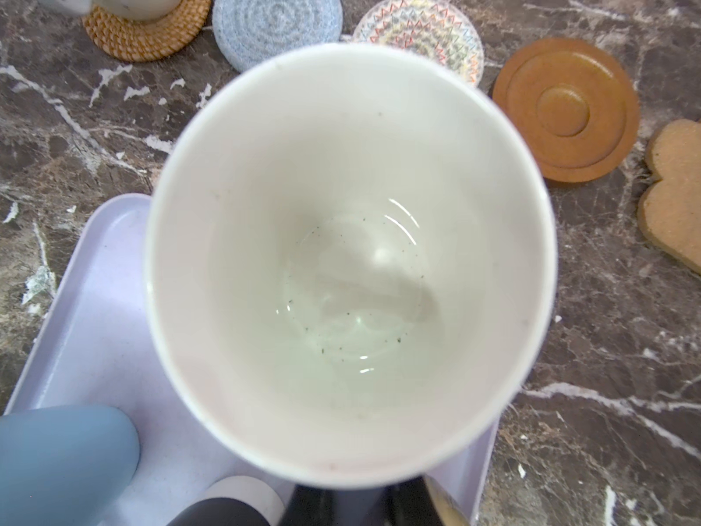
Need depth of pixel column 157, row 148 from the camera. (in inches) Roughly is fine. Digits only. 9
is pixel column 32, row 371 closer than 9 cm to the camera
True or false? False.
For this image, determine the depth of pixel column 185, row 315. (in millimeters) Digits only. 67
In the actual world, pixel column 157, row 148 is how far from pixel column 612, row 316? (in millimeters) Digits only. 361
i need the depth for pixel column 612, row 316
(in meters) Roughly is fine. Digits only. 0.21
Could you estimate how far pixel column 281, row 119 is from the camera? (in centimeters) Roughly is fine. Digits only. 8
